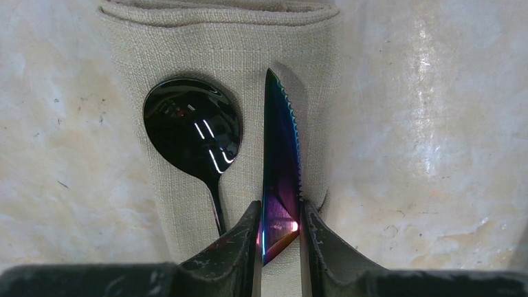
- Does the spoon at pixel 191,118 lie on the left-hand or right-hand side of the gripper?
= left
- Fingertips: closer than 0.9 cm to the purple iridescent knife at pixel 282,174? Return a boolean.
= False
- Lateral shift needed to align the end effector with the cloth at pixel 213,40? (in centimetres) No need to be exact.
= left by 3
